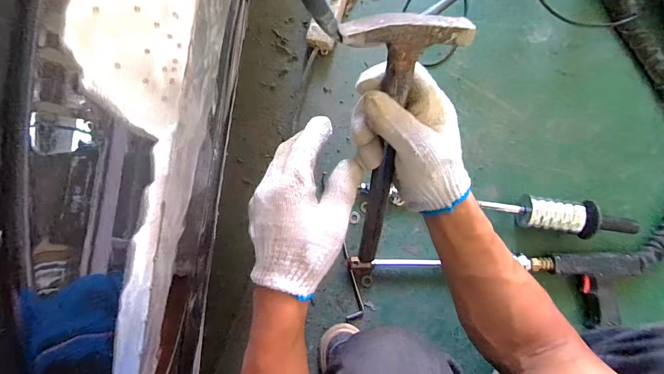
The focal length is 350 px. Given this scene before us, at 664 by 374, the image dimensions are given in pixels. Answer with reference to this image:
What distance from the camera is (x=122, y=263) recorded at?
5.62 inches

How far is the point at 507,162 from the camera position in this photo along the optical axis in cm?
72.8

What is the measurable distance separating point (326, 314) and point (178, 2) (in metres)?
0.637

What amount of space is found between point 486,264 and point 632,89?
2.314 feet

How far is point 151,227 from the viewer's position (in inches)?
6.01

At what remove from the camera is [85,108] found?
0.407 ft

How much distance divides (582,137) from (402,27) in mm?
689

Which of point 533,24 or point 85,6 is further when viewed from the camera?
point 533,24

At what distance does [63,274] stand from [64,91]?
0.063m

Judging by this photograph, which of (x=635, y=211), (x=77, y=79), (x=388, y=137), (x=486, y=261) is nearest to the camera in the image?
(x=77, y=79)

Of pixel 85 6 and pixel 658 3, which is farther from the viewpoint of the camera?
pixel 658 3

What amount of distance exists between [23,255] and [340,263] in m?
0.609

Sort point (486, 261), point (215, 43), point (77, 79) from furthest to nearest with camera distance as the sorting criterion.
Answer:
point (486, 261) → point (215, 43) → point (77, 79)

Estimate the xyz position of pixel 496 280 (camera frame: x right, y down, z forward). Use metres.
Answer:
(0.165, 0.093, 0.343)

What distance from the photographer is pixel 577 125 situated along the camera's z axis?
735 millimetres

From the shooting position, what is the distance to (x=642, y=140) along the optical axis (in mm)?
710

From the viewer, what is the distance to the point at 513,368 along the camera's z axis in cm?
35.3

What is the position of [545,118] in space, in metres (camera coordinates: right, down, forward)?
(0.462, -0.149, 0.735)

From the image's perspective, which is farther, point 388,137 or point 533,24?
point 533,24

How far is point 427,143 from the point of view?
276mm

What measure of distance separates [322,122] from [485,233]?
0.187m

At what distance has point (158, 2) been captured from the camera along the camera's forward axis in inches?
5.69

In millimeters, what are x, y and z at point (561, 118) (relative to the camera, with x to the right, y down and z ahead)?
(496, -148, 732)
